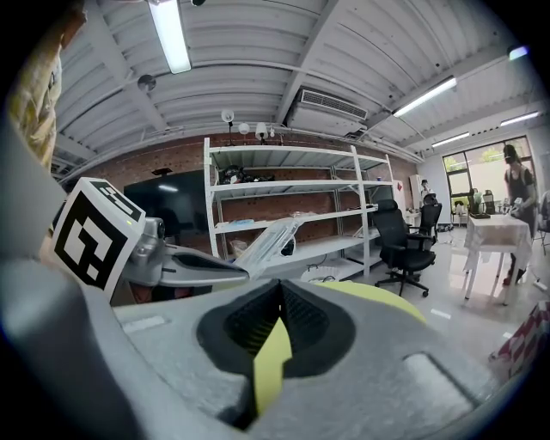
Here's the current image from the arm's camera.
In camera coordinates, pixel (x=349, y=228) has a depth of 2.38 meters.
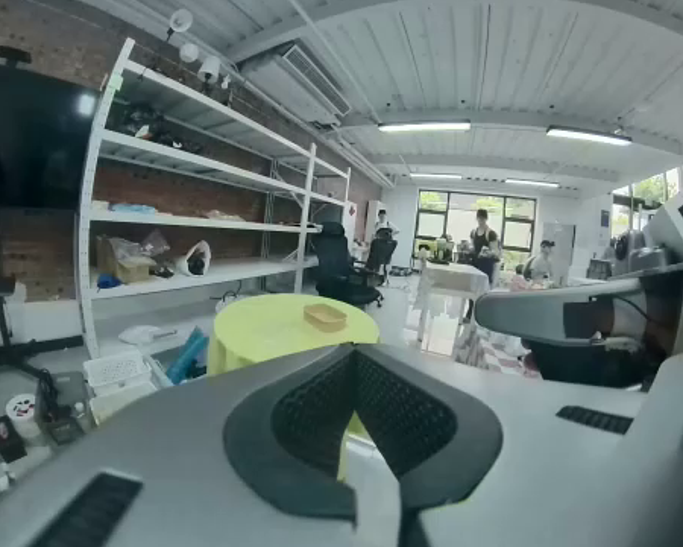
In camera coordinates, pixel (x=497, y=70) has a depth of 1.51 meters.
